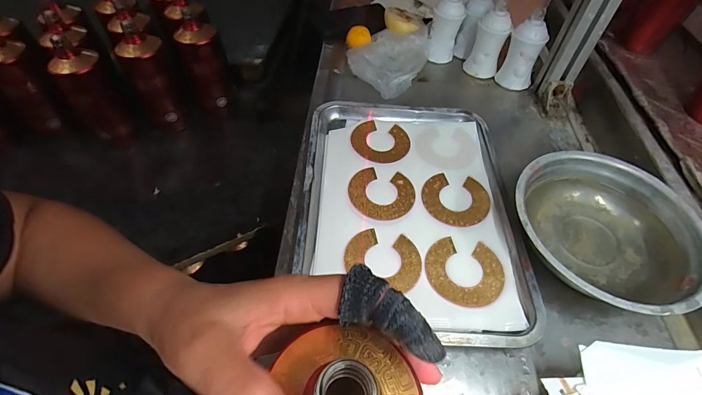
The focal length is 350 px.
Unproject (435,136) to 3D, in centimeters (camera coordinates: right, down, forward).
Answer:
(12.4, -8.9, 51.3)

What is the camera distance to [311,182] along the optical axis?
43.5cm

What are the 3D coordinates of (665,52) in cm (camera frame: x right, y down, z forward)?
(58.4, -26.9, 65.5)

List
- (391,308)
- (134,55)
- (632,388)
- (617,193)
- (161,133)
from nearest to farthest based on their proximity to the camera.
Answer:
(391,308)
(632,388)
(617,193)
(134,55)
(161,133)

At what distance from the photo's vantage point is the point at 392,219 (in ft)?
1.41

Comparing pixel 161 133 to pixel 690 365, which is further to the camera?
pixel 161 133

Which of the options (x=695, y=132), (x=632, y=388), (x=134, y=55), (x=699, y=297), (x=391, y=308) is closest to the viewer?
(x=391, y=308)

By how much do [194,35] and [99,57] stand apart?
0.581 feet

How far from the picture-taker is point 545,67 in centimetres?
57.2

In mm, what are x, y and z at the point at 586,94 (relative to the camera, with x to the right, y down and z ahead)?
(405, -177, 606)

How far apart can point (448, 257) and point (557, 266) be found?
107mm

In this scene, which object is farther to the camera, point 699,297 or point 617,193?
point 617,193

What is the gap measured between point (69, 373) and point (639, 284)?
517 millimetres

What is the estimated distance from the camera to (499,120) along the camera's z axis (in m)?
0.57

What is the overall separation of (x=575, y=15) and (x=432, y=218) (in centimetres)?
36.9

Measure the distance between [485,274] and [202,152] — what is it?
0.60 m

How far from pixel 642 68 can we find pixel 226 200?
2.540 feet

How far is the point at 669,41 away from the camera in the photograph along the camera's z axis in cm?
64.3

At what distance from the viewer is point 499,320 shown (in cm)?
35.1

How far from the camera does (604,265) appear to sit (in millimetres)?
402

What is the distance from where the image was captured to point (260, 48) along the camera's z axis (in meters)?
1.29

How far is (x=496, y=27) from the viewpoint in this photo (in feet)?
1.87

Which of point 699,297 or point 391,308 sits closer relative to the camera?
point 391,308
